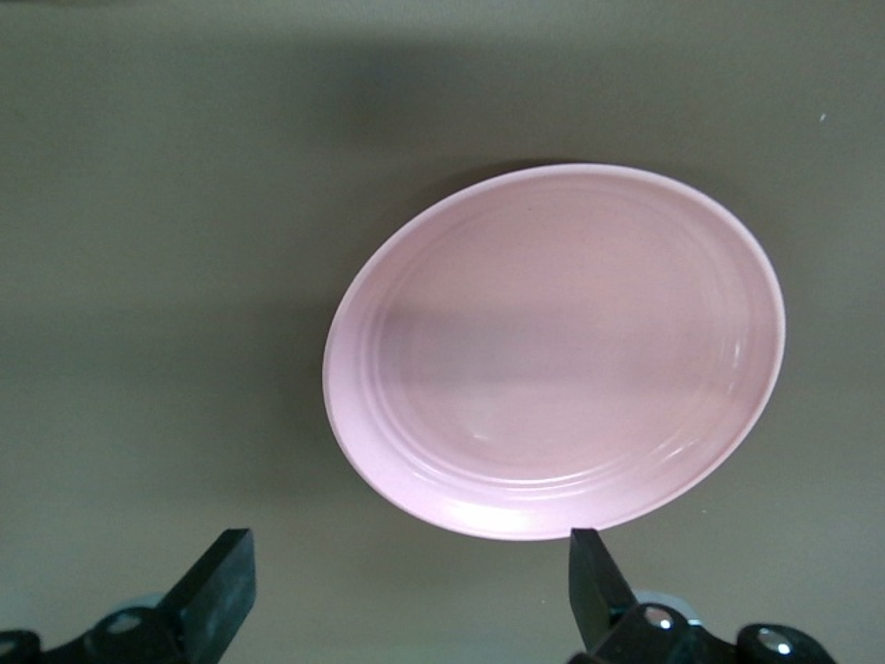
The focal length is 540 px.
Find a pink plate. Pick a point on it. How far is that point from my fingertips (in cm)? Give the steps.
Where the fingertips would meet: pixel (413, 540), depth ≈ 16.4 cm
Pink plate: pixel (555, 352), depth ≈ 25.0 cm
Forward = object depth - fingertip depth = 25.0 - 16.4 = 8.6 cm
Right of the fingertips ≈ 6.1 cm
Down from the fingertips ≈ -5.6 cm
Distance = √(forward² + right² + down²) = √(8.6² + 6.1² + (-5.6)²) = 11.9 cm
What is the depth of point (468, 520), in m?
0.28
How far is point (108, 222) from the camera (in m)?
0.21
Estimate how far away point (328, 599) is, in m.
0.35
